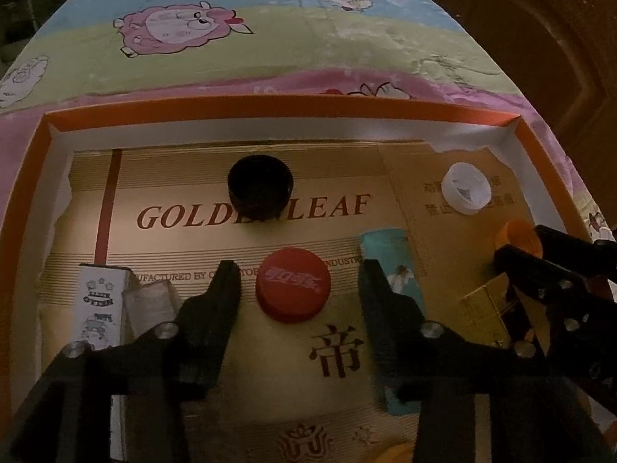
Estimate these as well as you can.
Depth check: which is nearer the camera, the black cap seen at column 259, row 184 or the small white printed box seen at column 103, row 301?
The small white printed box.
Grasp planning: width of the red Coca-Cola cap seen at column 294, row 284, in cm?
3 centimeters.
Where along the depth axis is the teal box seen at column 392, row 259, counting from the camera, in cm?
13 centimeters.
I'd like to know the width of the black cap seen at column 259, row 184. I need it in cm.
3 centimeters.
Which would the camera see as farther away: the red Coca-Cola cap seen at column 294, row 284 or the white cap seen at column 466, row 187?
The white cap.
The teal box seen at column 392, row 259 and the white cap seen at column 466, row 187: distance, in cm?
7 centimeters.
